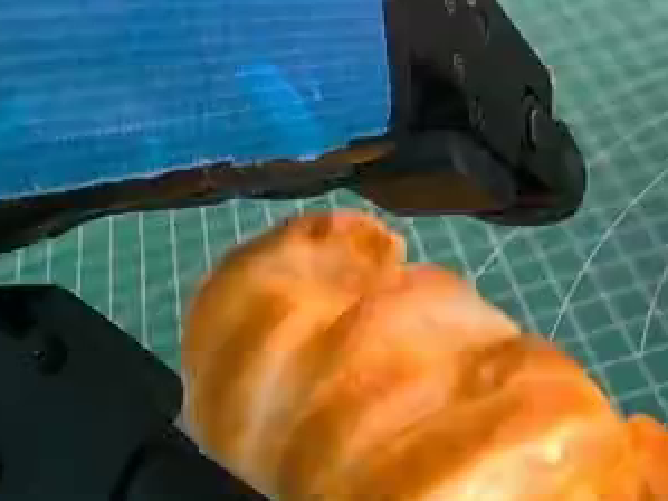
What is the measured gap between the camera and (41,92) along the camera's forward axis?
61mm

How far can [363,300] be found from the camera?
6.74 inches

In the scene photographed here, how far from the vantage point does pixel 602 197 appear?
0.238 m

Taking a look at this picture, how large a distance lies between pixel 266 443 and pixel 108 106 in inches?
4.25

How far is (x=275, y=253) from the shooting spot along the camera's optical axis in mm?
187

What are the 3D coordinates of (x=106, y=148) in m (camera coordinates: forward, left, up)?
(0.064, 0.016, 0.007)

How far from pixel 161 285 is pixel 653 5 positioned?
0.624 ft

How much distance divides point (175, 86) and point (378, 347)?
10.1 cm

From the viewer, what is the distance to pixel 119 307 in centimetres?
25.2

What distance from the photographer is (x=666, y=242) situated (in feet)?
0.724

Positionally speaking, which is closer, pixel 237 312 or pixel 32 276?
pixel 237 312

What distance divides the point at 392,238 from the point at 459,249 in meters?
0.051

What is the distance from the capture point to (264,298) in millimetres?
177

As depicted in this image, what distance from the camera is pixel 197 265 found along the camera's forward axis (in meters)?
0.257

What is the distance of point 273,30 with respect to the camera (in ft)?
0.236

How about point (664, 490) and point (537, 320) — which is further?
point (537, 320)

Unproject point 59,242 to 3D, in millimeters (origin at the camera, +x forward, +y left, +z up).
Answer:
(280, 85, 2)

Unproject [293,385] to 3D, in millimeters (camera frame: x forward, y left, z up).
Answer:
(163, 7, -25)

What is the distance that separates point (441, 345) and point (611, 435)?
0.112 feet

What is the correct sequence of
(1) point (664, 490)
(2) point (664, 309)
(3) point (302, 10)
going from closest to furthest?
(3) point (302, 10) < (1) point (664, 490) < (2) point (664, 309)

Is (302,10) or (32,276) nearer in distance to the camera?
(302,10)

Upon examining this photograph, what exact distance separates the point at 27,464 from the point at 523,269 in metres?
0.166

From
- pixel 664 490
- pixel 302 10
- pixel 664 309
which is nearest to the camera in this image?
pixel 302 10
